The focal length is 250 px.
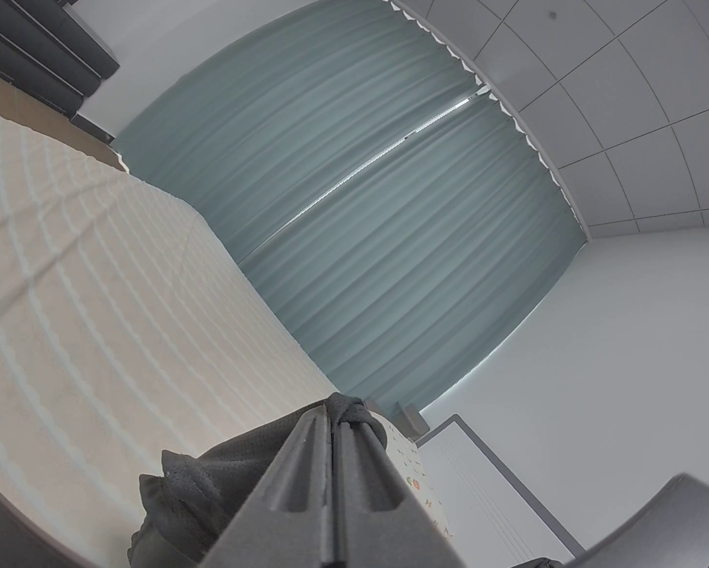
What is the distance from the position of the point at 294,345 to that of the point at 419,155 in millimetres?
1547

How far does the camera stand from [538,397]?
119.7cm

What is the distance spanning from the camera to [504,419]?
1.248 metres

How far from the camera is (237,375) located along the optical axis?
1.967 feet

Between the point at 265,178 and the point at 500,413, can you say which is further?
the point at 265,178

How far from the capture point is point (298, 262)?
1.645 meters

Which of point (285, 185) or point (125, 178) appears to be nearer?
point (125, 178)

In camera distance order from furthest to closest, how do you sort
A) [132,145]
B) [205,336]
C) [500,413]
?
[132,145], [500,413], [205,336]

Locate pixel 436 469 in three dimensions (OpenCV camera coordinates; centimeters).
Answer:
(48.2, 103.6, 120.8)

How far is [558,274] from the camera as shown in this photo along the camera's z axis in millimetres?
1897

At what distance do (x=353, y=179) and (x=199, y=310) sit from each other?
137.3 cm

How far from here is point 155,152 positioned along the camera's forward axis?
1459mm

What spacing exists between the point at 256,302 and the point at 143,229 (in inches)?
26.27

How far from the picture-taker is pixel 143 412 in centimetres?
27.6

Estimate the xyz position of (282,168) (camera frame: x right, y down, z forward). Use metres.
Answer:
(-0.482, -0.791, 1.595)

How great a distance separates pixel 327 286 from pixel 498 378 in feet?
4.368

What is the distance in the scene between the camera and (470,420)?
1413 mm

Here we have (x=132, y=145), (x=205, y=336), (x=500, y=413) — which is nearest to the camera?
(x=205, y=336)

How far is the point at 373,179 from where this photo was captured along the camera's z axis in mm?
1677

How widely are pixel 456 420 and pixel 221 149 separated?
2430 mm

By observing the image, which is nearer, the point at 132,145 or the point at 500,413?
the point at 500,413

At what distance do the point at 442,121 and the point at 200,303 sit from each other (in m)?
2.047

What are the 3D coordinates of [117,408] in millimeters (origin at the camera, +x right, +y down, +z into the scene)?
(-323, 175, 238)
